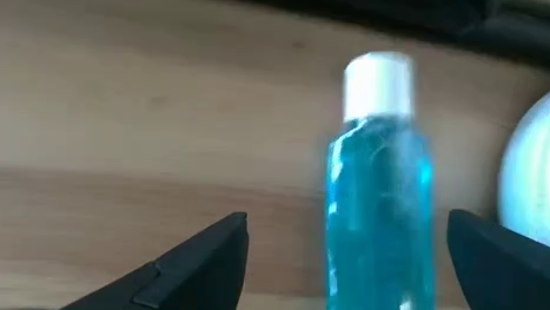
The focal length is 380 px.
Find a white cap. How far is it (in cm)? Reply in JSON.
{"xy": [379, 86], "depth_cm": 10.8}
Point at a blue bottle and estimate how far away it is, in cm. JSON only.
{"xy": [379, 242], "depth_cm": 10.6}
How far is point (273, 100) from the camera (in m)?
0.12
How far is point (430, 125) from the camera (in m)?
0.14
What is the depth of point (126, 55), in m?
0.12
